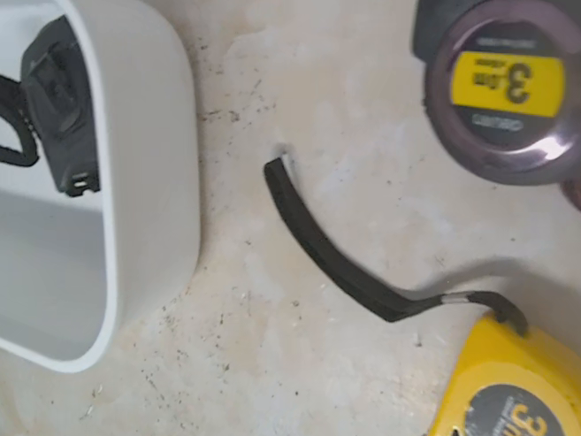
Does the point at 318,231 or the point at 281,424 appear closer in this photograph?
the point at 318,231

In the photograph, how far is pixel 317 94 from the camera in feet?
0.808

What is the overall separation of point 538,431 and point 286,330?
4.82 inches

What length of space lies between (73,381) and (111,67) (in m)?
0.238

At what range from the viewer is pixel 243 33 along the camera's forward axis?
0.261 m

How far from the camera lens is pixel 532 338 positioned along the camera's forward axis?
0.204 meters

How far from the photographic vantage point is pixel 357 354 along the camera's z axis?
266 mm

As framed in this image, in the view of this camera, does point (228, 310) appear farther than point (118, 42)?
Yes

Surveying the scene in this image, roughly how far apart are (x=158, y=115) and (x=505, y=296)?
15.5cm

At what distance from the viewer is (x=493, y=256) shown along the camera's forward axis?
0.720 feet

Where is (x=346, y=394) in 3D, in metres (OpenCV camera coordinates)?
(0.026, 0.072, 0.275)

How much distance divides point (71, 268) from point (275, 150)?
152 millimetres

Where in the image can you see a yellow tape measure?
(523, 426)

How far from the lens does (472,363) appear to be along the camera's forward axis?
20.9 cm

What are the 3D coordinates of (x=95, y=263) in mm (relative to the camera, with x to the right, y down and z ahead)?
(-107, 22, 343)

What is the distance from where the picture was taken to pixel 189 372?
334 mm

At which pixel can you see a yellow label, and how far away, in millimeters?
(528,81), 161 millimeters

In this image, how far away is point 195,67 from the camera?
0.925 feet

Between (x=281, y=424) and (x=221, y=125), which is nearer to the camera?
(x=221, y=125)
